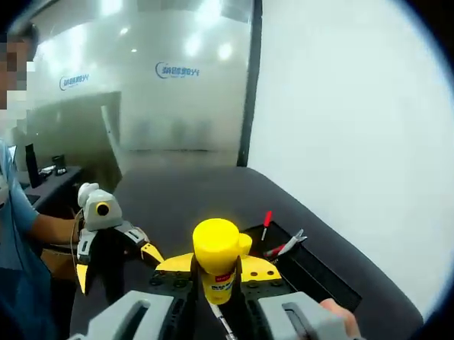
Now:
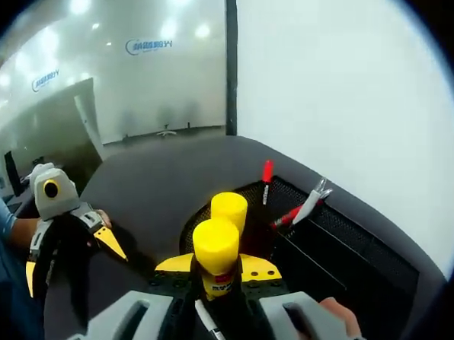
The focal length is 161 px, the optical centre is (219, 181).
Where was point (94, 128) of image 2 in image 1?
[116, 139]
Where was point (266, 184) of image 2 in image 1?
[265, 227]
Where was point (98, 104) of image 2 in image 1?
[123, 117]
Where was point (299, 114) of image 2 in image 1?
[304, 158]
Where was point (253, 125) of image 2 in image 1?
[262, 159]
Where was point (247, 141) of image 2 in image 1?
[256, 175]
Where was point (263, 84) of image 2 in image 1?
[276, 124]
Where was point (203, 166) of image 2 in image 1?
[216, 196]
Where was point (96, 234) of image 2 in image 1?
[143, 248]
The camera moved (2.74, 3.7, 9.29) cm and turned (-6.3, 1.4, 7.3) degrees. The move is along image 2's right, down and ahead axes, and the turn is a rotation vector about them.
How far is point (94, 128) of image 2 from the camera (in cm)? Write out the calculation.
Match in image 1: (116, 139)
Lens distortion: too large to triangulate
Depth ≈ 63.0 cm
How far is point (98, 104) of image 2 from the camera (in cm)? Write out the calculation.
Match in image 1: (123, 117)
Lens distortion: too large to triangulate
Depth ≈ 58.1 cm
